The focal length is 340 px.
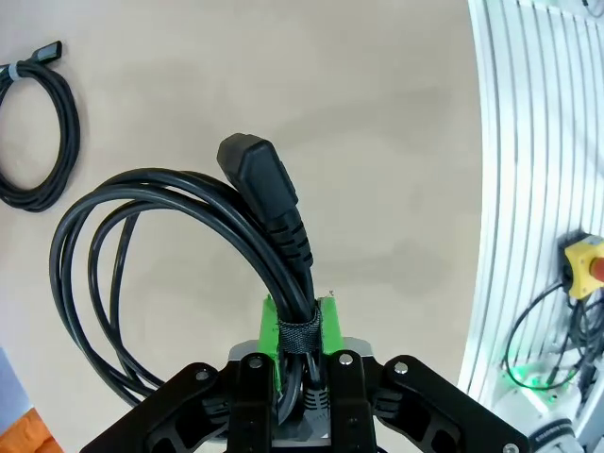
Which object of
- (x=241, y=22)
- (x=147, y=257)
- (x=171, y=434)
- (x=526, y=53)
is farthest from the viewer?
(x=526, y=53)

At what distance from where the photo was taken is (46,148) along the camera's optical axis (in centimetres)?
25.6

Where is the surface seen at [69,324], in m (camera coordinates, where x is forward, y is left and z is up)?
(0.157, 0.131, -0.052)

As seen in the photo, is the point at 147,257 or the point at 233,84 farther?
the point at 147,257

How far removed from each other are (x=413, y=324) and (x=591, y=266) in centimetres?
33.6

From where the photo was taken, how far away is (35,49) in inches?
8.89

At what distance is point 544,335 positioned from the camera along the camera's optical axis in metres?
0.484

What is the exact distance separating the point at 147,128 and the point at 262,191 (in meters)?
0.194

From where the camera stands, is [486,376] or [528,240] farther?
[486,376]

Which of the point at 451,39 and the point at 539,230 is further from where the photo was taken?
the point at 539,230

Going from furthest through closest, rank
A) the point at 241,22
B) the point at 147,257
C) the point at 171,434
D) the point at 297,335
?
the point at 147,257
the point at 241,22
the point at 297,335
the point at 171,434

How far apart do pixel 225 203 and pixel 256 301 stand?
19.0cm

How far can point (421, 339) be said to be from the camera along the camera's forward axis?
1.011ft

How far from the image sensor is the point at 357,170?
263 mm

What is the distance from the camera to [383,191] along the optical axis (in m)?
0.267

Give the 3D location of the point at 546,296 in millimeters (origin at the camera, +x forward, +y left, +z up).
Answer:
(461, -410, -108)

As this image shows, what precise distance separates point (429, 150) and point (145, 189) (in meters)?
0.217

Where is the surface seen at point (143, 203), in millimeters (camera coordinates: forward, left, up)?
(138, 68, 12)

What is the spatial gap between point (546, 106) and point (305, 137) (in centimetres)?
38.1

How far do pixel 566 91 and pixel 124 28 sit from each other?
0.561 m

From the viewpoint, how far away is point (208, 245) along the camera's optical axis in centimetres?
28.2

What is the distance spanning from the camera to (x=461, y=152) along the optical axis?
257 millimetres

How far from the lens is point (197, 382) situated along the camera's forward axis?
96 mm
